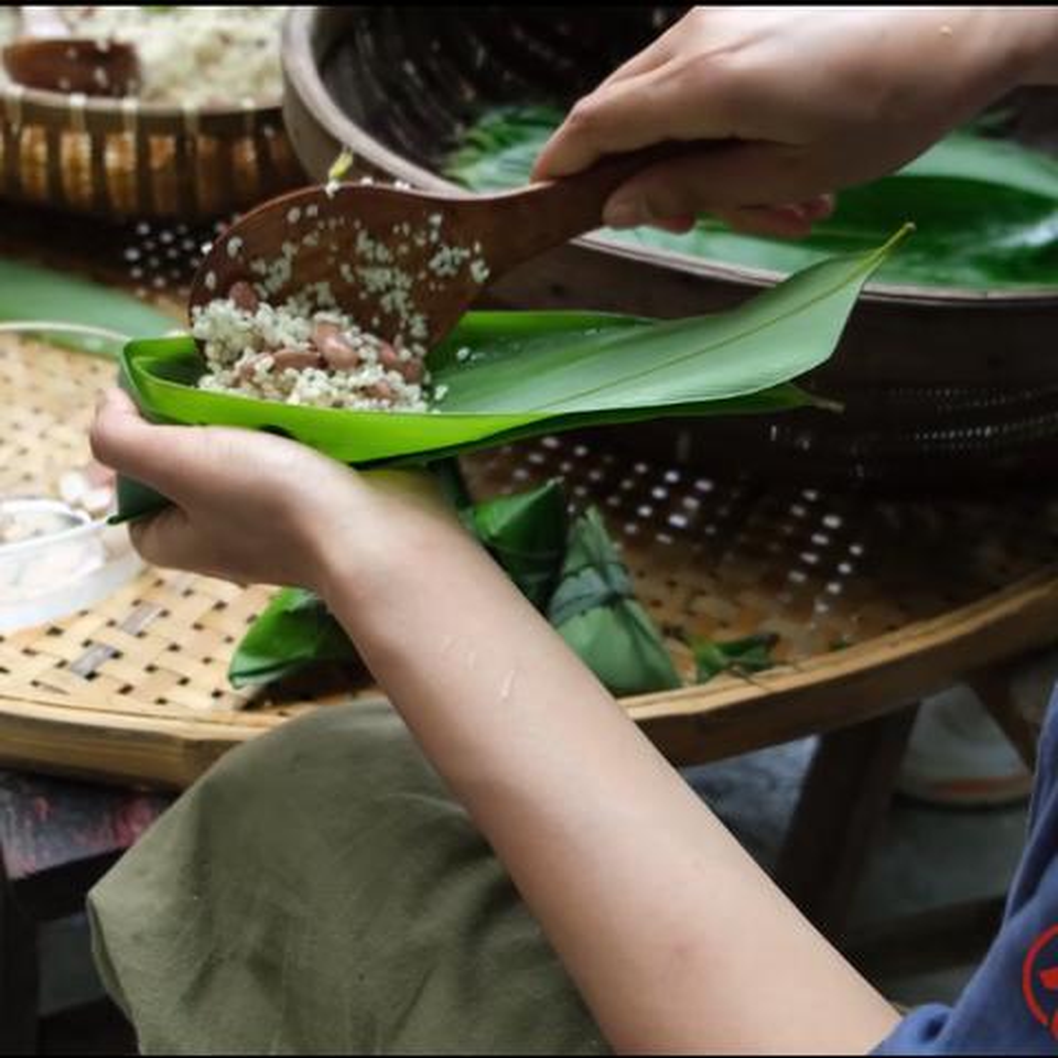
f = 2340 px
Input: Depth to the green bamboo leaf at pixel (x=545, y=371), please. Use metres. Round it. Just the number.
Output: 0.86
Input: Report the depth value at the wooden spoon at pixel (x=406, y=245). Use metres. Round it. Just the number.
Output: 0.86
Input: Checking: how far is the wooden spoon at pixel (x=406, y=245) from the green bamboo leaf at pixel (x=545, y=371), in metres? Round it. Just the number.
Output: 0.07
